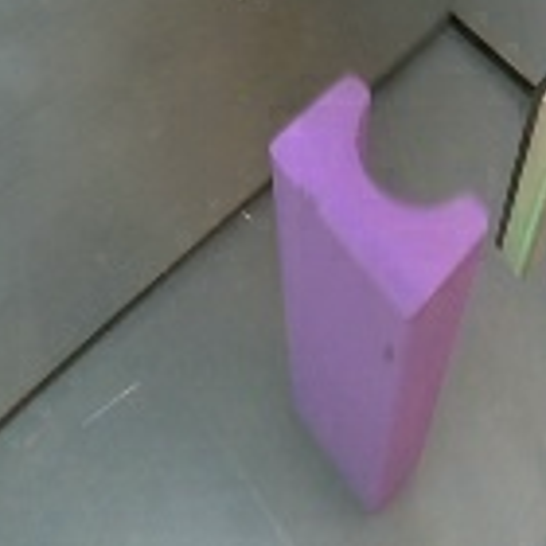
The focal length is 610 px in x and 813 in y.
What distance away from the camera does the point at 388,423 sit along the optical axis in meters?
0.207

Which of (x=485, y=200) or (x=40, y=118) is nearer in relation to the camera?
(x=40, y=118)

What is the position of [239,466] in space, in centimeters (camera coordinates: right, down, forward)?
(-1.4, 6.8, 29.9)

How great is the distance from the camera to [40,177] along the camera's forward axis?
0.304 meters

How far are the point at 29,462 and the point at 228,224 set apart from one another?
0.432 ft

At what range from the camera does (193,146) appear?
13.09 inches

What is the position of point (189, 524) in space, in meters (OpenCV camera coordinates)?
(-0.037, 0.085, 0.291)

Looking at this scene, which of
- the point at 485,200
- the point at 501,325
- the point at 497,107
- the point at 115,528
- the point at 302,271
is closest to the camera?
the point at 302,271

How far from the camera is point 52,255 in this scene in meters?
0.311

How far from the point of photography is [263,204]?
35.6 cm

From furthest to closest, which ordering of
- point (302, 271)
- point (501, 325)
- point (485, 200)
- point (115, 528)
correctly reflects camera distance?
1. point (485, 200)
2. point (501, 325)
3. point (115, 528)
4. point (302, 271)

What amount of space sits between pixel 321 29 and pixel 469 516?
0.714 ft

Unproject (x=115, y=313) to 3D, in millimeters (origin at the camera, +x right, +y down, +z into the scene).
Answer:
(-79, 15, 327)

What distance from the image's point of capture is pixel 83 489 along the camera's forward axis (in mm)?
302

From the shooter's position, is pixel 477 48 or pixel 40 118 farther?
pixel 477 48

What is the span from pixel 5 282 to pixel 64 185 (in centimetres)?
4.3

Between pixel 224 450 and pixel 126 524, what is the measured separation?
4.9 centimetres

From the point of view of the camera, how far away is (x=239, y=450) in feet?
0.991

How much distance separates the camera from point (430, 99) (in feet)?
1.239

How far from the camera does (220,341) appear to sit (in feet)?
1.067

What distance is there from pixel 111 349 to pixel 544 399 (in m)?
0.221

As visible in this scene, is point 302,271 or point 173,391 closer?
point 302,271

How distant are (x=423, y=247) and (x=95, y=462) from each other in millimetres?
202
